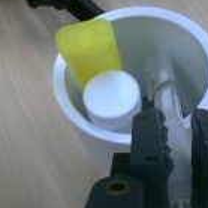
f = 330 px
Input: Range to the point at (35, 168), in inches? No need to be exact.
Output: ~10 inches.
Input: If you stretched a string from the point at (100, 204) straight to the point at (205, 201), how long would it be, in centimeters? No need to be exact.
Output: ~3 centimeters.
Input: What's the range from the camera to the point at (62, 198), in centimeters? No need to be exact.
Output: ~23 centimeters.
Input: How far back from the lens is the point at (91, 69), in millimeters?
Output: ~149 millimeters.
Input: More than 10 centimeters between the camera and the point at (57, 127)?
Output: Yes.
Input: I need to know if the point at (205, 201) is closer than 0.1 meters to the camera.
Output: Yes.
